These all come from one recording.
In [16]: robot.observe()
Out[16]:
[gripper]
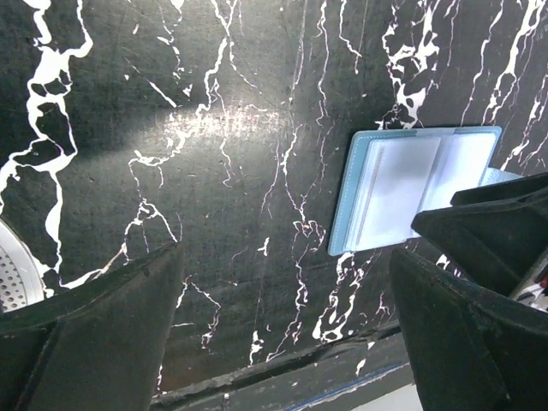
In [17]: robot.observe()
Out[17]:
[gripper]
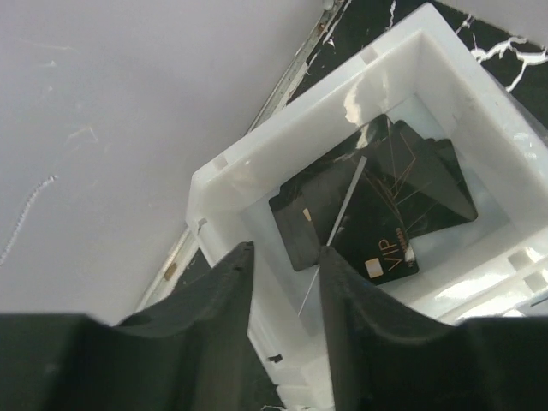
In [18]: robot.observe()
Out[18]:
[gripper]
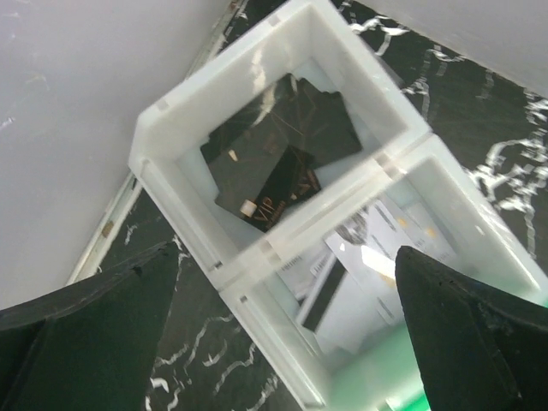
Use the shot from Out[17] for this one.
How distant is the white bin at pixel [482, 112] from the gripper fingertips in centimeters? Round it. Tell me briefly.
That's about 11cm.
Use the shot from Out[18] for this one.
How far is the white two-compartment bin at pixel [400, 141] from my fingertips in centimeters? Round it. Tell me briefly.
Roughly 12cm.
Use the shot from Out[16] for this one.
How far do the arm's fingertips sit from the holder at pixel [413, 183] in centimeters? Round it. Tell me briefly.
That's about 18cm.
